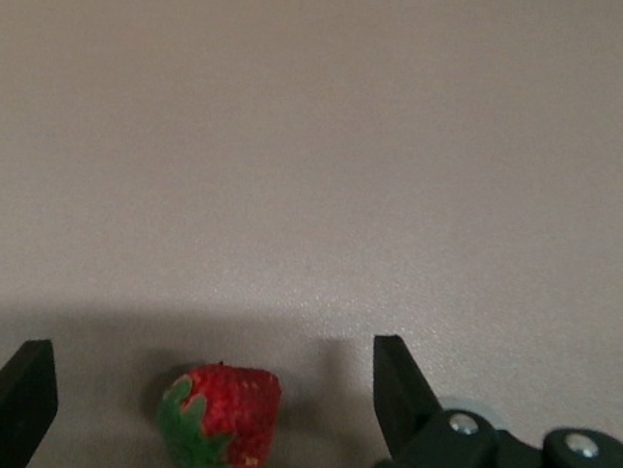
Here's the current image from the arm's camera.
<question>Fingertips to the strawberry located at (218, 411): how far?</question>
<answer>Distance is 2.3 centimetres.</answer>
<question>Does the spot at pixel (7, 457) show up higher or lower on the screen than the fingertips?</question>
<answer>The spot at pixel (7, 457) is lower in the shot.</answer>
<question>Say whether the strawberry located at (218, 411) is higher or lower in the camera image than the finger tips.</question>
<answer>The strawberry located at (218, 411) is lower in the camera image.</answer>
